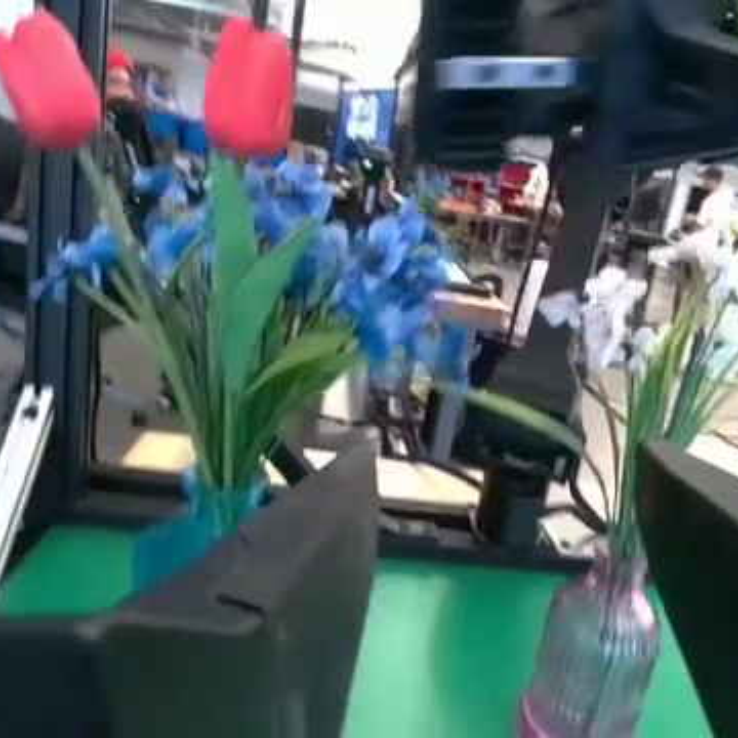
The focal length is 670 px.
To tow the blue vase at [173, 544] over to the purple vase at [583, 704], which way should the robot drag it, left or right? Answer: right
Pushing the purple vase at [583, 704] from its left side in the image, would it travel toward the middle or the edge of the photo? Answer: the edge
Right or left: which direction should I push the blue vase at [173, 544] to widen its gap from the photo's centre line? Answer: left
